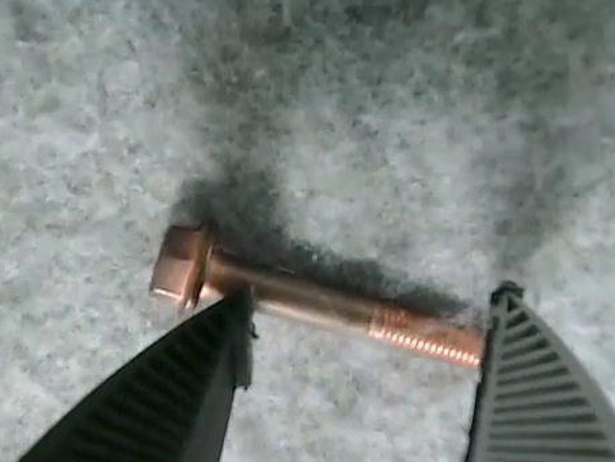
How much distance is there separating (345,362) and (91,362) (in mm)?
54

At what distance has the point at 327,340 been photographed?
12.7 centimetres

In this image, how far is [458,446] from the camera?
140mm

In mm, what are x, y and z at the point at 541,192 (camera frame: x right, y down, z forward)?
(42, -7, 114)

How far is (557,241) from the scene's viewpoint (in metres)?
0.12

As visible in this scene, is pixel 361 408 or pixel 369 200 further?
pixel 361 408

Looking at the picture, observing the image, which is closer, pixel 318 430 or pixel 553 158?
pixel 553 158

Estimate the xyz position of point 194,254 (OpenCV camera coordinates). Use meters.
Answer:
(-0.021, 0.004, 0.114)

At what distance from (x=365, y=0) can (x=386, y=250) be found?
1.79 inches

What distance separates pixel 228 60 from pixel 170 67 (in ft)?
0.03

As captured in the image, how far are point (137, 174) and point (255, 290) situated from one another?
32 millimetres

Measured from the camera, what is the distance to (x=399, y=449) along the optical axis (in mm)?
140

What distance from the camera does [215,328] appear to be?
118mm

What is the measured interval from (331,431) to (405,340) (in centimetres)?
3.0

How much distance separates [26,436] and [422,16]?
123 millimetres

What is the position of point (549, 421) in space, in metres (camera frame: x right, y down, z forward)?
(0.034, 0.027, 0.089)

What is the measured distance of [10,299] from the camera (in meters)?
0.12

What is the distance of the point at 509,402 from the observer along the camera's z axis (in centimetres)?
9.4

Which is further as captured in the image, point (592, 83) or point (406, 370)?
point (406, 370)

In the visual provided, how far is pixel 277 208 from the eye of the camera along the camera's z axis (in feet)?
0.38

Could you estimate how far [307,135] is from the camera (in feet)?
0.36
